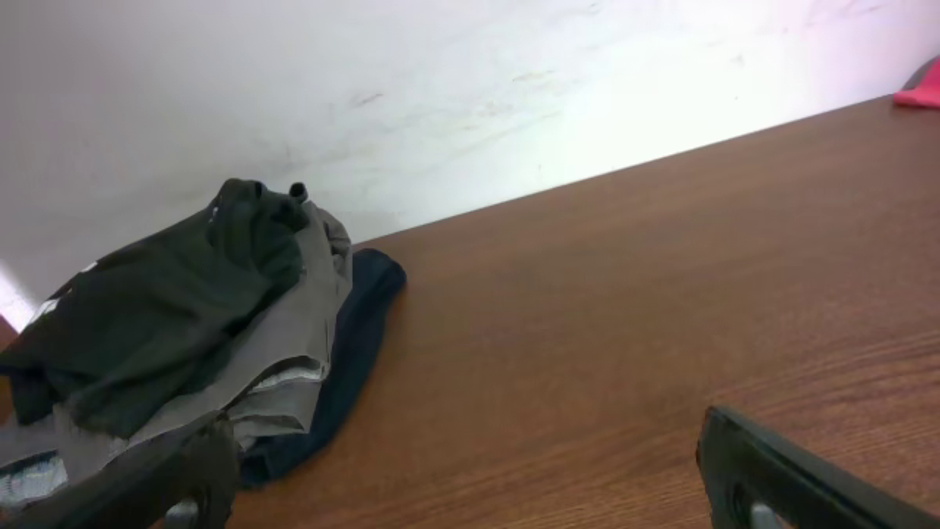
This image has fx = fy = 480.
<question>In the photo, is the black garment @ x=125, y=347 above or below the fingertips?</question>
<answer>Above</answer>
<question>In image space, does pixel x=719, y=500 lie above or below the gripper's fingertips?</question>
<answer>Below</answer>
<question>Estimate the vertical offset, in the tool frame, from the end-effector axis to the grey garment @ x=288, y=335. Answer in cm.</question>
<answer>Down by 10.8 cm</answer>
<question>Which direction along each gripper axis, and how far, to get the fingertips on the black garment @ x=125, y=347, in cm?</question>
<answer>Left by 22.2 cm, down by 10.8 cm, forward by 17.7 cm</answer>
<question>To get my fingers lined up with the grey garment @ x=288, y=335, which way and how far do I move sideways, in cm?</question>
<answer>Left by 12.1 cm</answer>
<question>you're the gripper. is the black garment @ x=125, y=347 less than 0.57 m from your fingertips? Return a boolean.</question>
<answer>True</answer>
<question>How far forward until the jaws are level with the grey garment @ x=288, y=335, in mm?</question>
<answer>192 mm</answer>
